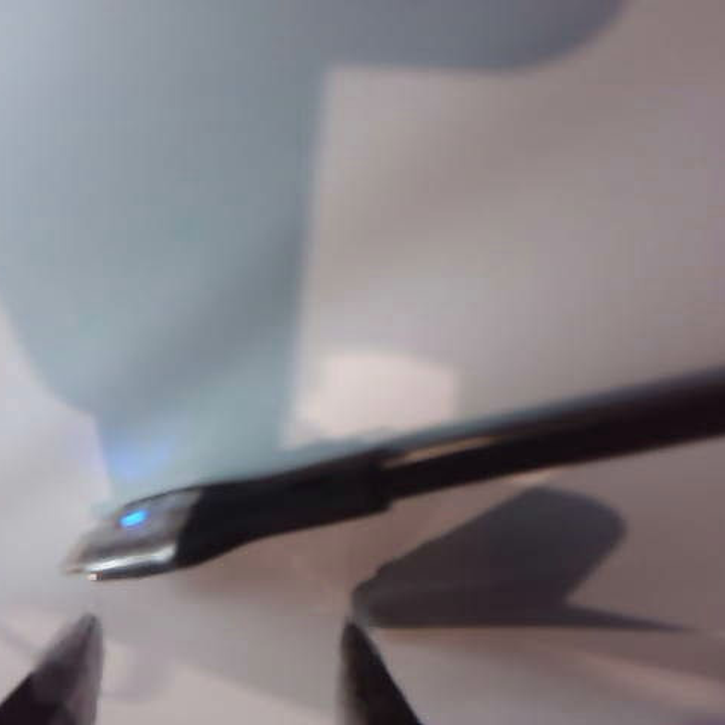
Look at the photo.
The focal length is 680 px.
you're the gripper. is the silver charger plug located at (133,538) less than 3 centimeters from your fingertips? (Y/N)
Y
